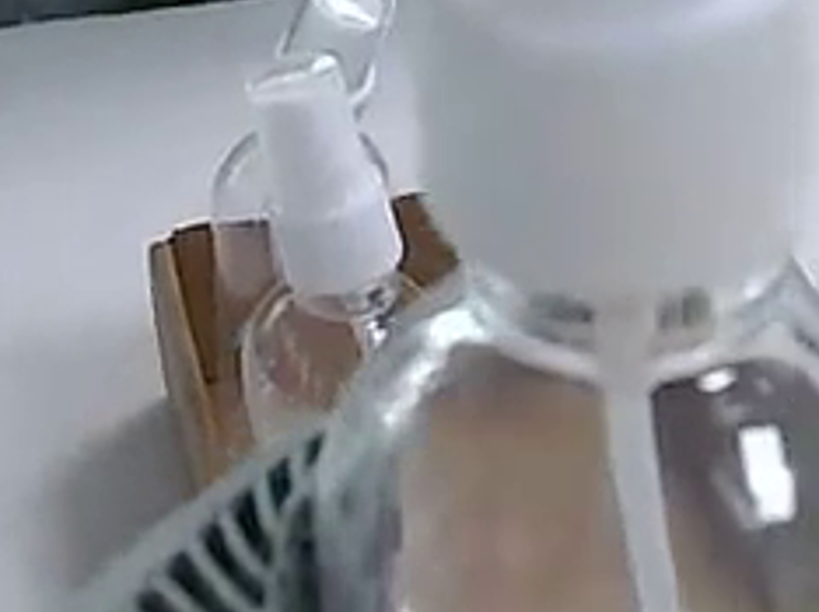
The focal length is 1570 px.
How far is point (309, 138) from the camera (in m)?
0.283
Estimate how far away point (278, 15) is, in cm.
56.4
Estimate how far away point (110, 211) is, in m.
0.473
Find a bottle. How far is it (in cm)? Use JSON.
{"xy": [334, 225], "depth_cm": 29.3}
